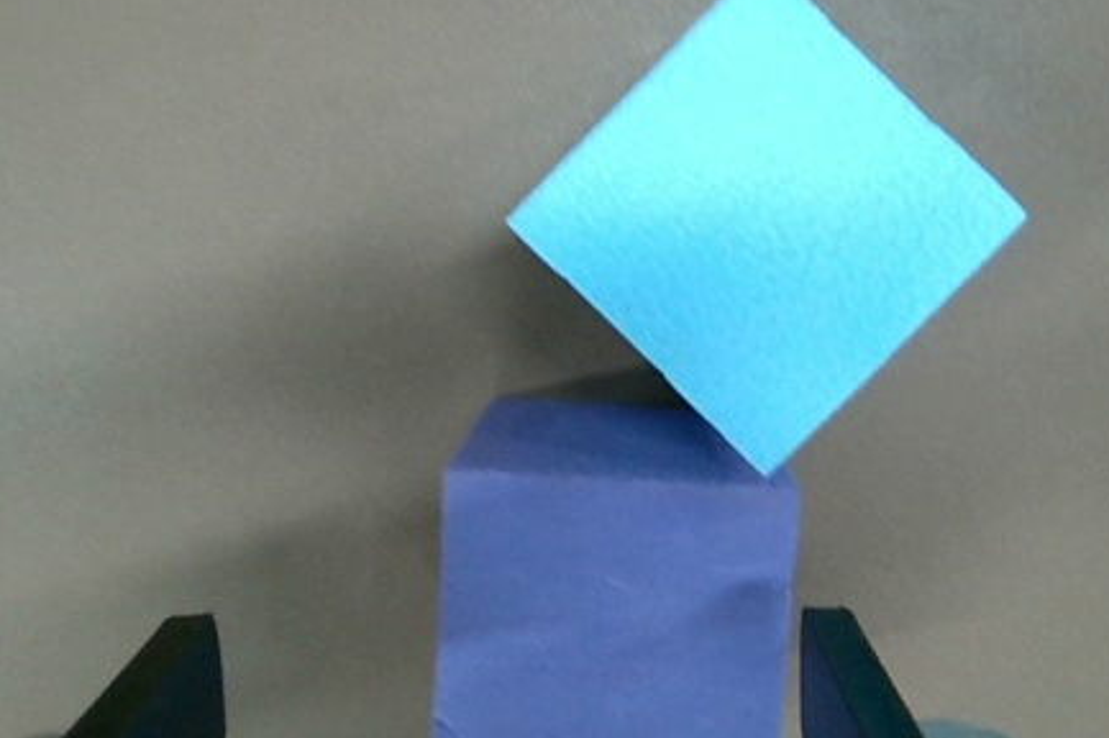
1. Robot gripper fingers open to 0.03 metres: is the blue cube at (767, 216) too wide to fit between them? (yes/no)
Yes.
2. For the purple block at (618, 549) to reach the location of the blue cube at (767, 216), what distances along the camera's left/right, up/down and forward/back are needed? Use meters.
0.023 metres right, 0.055 metres up, 0.008 metres back.
